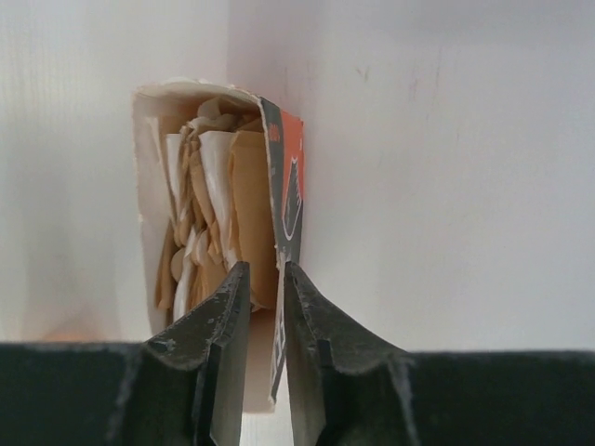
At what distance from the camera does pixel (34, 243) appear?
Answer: 11.6 in
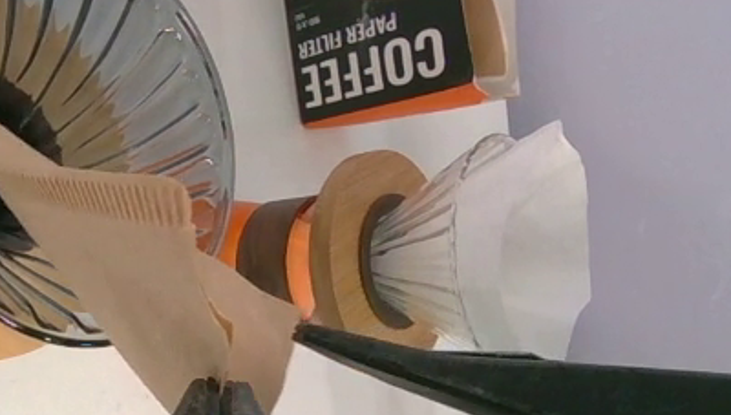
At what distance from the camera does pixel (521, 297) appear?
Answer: 11.4 in
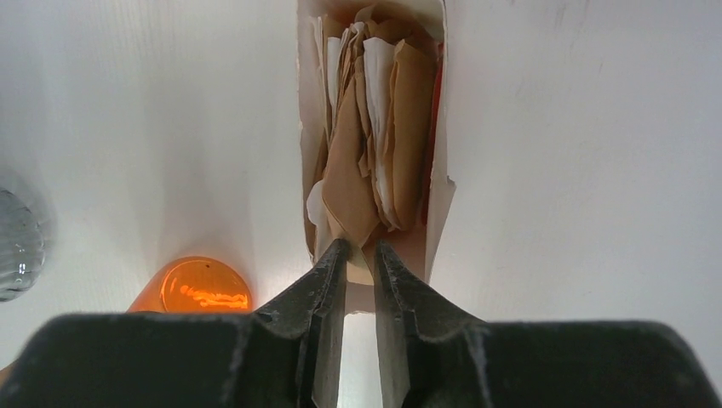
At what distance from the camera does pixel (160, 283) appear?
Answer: 12.3 in
